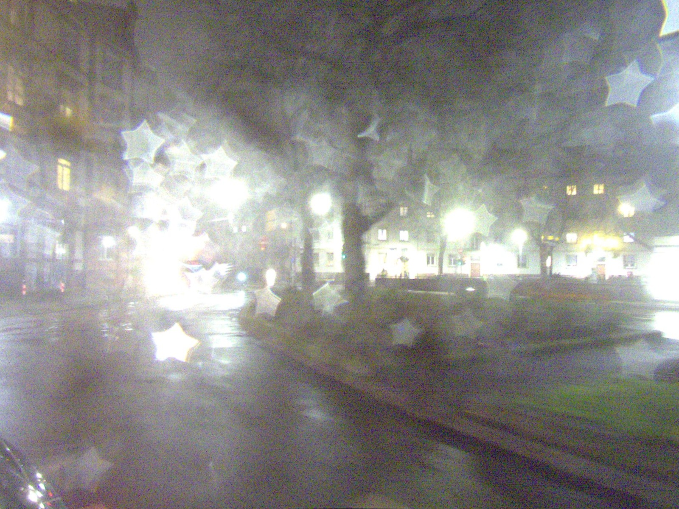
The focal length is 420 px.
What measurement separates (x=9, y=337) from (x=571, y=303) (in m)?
11.7

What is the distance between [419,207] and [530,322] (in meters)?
47.3

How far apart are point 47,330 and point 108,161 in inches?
800

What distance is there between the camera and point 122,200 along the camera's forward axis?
28.5m

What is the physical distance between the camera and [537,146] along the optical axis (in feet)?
21.0

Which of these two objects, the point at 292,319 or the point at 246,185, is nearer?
the point at 292,319

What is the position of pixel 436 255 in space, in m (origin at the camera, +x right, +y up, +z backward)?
(12.41, -0.13, -53.96)

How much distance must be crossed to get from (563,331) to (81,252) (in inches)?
1041

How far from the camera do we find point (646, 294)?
1740 centimetres

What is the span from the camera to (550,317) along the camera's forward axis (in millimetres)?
7541

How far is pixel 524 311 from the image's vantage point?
25.3 ft

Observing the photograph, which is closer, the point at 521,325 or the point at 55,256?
the point at 521,325

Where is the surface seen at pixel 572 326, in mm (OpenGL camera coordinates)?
(4151, -1253, -7390)

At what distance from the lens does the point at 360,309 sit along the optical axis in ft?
29.5

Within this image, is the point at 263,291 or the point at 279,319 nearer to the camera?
the point at 279,319

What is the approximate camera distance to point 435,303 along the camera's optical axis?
29.8ft

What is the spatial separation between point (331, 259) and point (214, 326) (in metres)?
42.3

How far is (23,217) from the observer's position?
2168cm

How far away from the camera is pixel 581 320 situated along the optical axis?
7850mm

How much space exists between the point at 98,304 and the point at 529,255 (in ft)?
166

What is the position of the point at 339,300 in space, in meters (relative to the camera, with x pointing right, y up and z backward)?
(0.00, -1.29, -12.19)

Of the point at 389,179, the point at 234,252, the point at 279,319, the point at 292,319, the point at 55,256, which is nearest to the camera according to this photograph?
the point at 292,319

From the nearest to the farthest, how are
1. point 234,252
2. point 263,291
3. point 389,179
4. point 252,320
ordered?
point 252,320 → point 389,179 → point 263,291 → point 234,252
